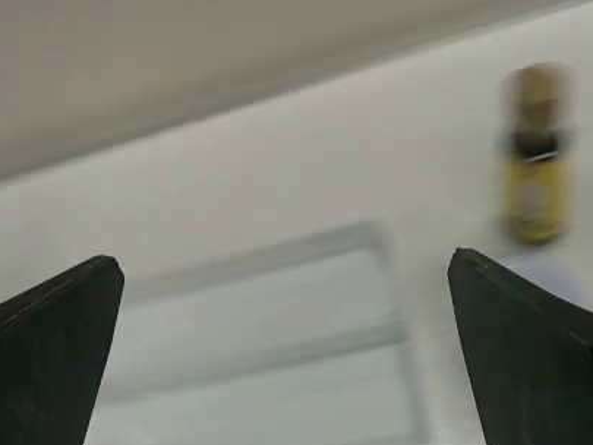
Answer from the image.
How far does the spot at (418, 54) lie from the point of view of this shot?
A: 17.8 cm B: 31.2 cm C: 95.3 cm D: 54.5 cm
D
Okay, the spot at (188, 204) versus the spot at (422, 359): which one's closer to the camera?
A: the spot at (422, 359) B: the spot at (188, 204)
A
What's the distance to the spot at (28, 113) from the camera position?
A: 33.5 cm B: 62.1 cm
B
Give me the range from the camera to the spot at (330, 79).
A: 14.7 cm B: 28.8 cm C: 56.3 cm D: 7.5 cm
C
